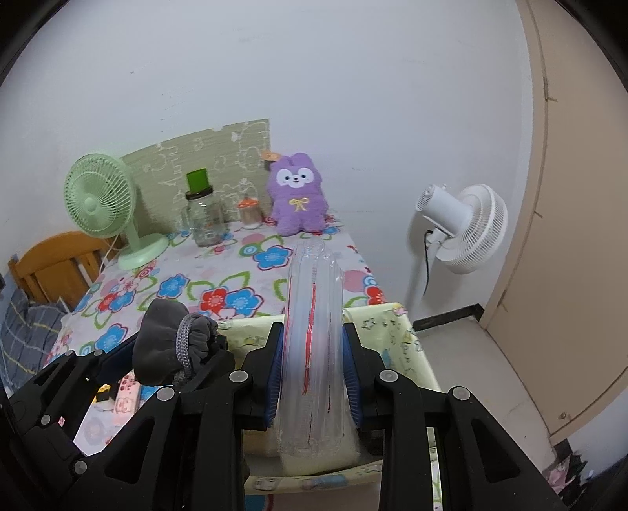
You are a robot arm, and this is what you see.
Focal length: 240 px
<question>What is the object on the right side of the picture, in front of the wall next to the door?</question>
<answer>It is a white electric fan.</answer>
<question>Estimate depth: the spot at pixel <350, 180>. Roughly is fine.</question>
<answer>672 millimeters</answer>
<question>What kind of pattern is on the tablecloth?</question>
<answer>Colourful flowers and green leaves</answer>
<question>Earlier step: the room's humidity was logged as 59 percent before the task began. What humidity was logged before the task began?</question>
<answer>The logged humidity was 59 percent.</answer>
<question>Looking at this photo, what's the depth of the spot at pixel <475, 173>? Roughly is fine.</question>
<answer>696 millimeters</answer>
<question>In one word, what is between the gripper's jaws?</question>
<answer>Bag</answer>
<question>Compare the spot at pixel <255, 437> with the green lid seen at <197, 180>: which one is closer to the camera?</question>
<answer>The spot at pixel <255, 437></answer>
